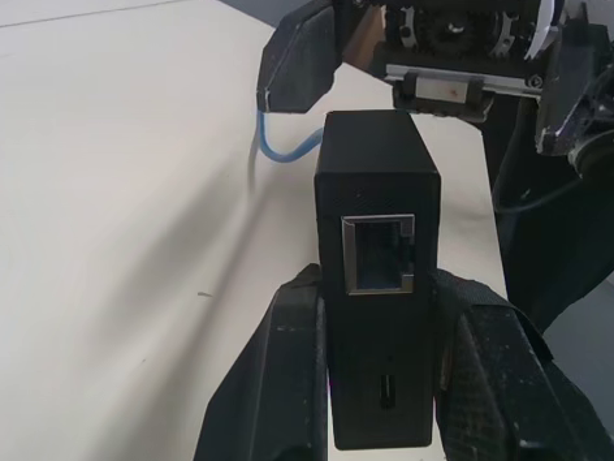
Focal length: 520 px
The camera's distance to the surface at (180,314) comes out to 8.3 in.
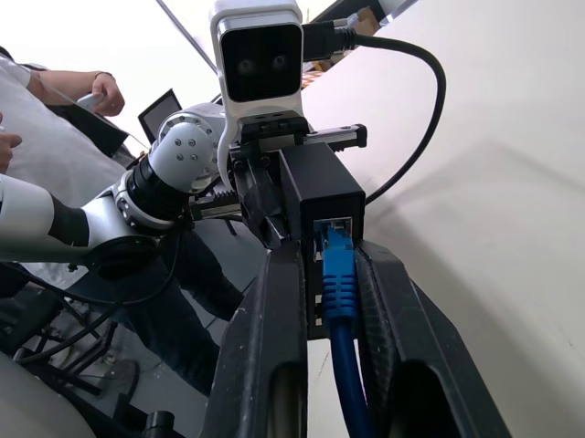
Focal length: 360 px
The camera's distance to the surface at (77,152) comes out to 31.8 in.
